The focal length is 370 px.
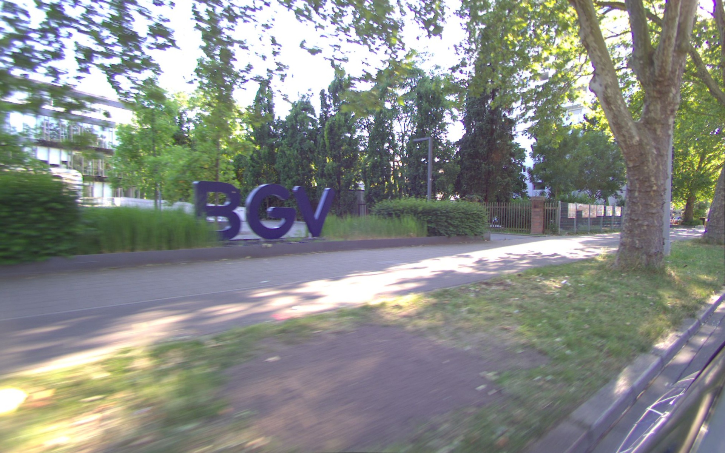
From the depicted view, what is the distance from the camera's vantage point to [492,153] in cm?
2570

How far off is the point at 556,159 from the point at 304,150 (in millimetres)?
19227

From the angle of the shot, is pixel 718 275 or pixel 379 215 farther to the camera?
pixel 379 215

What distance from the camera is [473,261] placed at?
9682 millimetres

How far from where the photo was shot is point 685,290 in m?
6.94

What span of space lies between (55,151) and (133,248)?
52.6 m

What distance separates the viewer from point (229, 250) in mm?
9063

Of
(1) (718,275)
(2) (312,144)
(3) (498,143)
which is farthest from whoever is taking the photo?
(2) (312,144)

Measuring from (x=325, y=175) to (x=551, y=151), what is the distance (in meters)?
16.6

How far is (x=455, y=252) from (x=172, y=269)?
25.4 ft

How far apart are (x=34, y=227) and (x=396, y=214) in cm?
1109

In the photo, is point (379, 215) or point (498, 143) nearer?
point (379, 215)

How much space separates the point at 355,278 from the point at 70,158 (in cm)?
5654

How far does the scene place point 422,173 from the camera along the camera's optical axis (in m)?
22.9

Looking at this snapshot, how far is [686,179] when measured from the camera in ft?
138

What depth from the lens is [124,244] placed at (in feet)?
25.5

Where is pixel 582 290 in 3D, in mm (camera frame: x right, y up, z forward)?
(4047, -1175, 6753)

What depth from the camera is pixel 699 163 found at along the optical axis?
144 ft

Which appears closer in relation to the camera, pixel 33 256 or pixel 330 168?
pixel 33 256

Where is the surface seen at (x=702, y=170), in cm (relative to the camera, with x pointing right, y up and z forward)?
(3853, 560, 4190)

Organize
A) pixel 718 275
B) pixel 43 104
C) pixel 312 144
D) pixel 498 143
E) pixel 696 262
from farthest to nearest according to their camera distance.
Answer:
pixel 312 144 → pixel 498 143 → pixel 696 262 → pixel 718 275 → pixel 43 104

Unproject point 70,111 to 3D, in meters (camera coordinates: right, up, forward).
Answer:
(-6.20, 2.30, 8.09)

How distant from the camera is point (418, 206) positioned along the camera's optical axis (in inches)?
579
